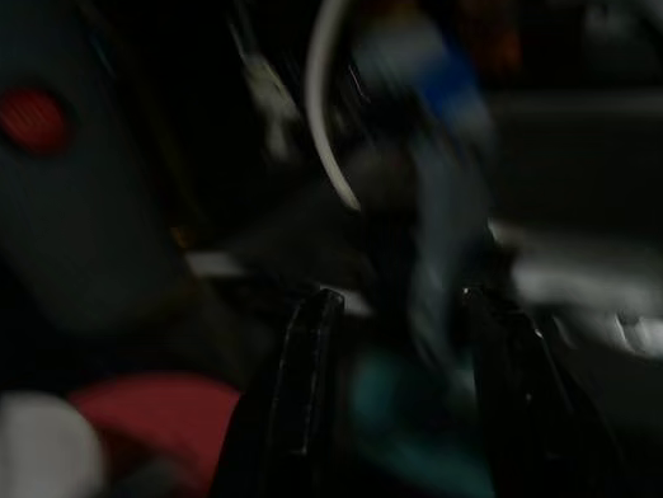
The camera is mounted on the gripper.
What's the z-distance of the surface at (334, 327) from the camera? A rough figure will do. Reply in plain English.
95mm or so.

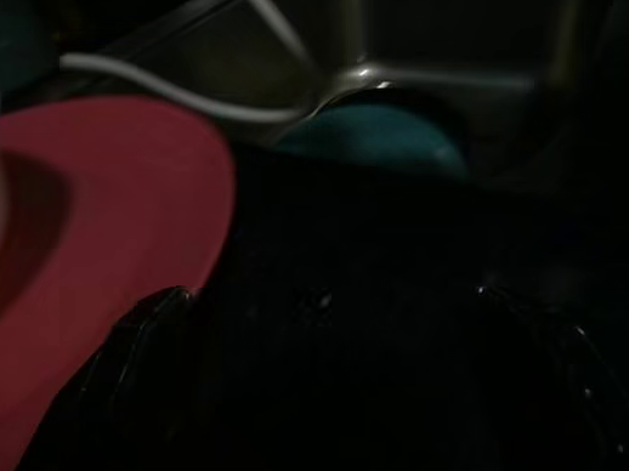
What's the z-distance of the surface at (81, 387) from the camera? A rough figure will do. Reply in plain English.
75mm or so.

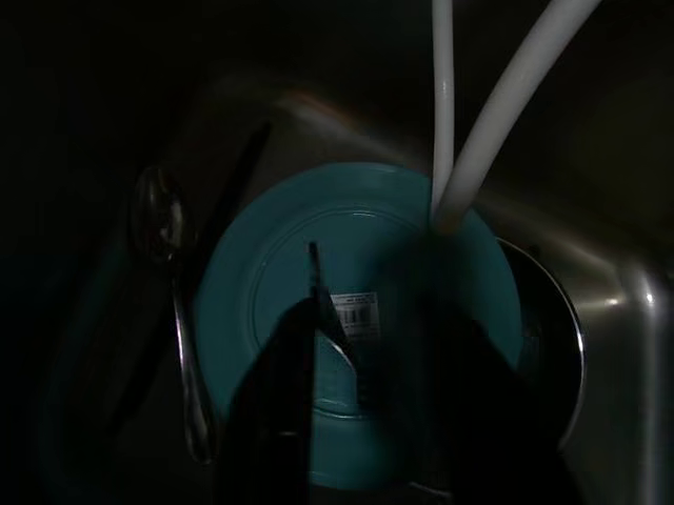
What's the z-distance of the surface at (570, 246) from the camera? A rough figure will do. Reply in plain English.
343mm or so.

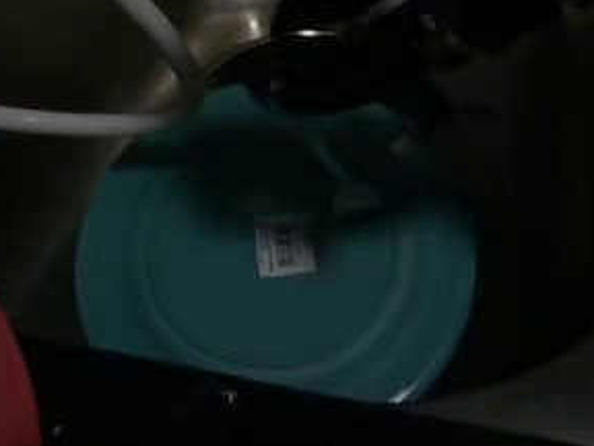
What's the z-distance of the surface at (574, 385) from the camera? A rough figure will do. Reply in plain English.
193mm or so.

